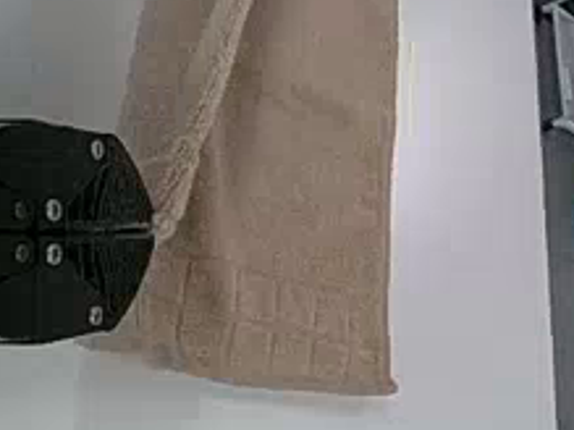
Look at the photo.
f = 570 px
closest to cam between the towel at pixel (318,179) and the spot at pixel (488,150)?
It looks like the towel at pixel (318,179) is nearer.
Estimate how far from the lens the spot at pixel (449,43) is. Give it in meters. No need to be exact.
The depth is 0.53m.
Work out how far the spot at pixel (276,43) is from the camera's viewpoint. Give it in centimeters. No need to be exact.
41cm from the camera.
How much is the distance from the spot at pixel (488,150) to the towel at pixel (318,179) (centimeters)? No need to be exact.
It's about 21cm.
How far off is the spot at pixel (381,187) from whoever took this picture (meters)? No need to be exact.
The camera is 0.43m from the spot at pixel (381,187).
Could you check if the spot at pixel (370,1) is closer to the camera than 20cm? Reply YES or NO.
NO.
